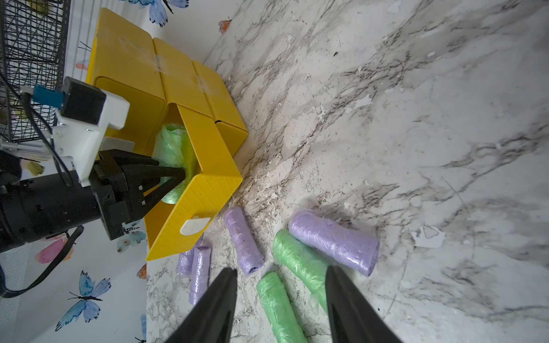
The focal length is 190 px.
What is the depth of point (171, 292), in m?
0.52
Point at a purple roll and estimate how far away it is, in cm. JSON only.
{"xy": [351, 247], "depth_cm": 19.8}
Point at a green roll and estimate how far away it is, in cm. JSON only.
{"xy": [273, 297], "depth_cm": 26.3}
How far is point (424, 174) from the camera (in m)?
0.19
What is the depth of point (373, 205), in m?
0.22
